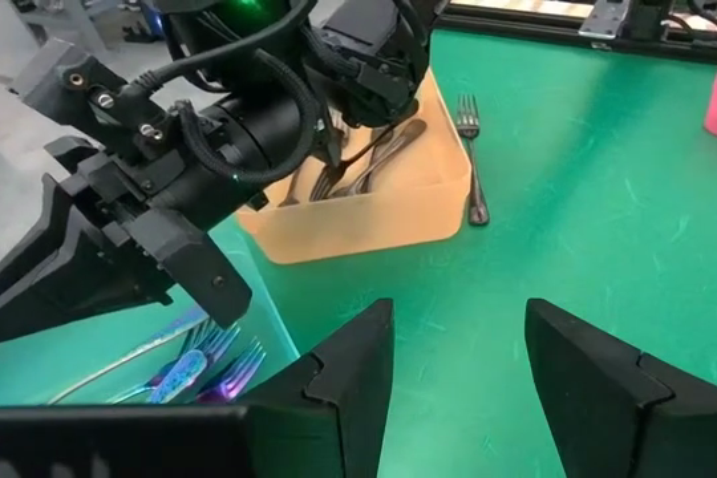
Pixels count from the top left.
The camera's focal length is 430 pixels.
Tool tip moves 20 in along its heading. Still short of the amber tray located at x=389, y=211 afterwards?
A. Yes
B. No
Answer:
B
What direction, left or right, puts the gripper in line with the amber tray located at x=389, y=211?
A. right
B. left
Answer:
B
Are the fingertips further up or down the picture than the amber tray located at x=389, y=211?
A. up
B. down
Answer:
B
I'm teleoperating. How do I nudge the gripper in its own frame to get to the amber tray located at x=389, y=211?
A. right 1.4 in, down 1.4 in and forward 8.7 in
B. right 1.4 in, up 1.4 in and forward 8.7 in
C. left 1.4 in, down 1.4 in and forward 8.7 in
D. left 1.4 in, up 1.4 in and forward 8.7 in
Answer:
C
